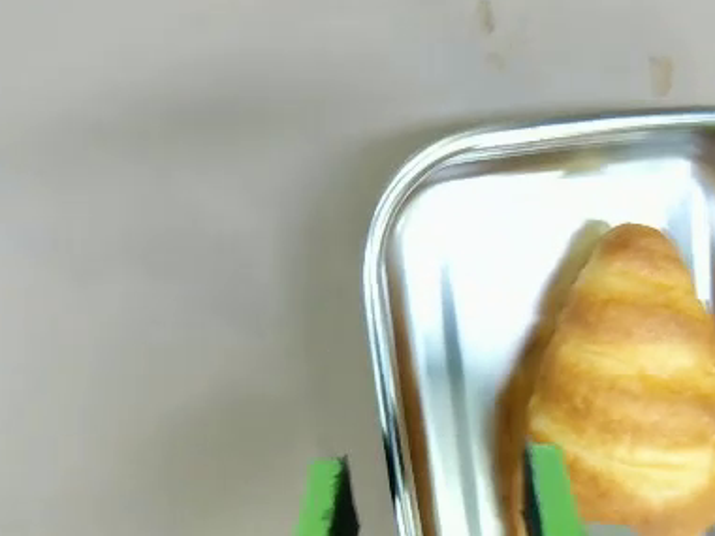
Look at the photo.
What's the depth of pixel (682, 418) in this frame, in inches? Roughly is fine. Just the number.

7

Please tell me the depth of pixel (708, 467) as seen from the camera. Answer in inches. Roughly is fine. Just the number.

7

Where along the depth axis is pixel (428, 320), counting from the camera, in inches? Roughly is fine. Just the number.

8

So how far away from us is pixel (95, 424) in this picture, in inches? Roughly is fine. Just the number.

8

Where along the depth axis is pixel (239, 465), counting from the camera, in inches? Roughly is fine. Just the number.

8

